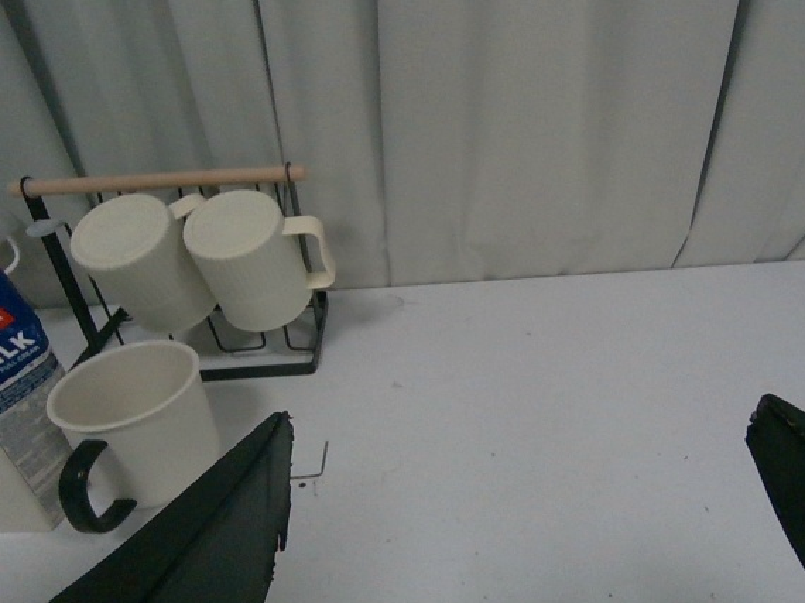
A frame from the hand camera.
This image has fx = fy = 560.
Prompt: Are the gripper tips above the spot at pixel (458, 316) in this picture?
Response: no

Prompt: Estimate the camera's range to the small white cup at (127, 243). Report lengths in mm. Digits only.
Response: 423

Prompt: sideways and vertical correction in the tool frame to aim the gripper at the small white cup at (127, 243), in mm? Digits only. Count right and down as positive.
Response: [-255, 112]

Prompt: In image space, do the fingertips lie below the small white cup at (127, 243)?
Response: yes

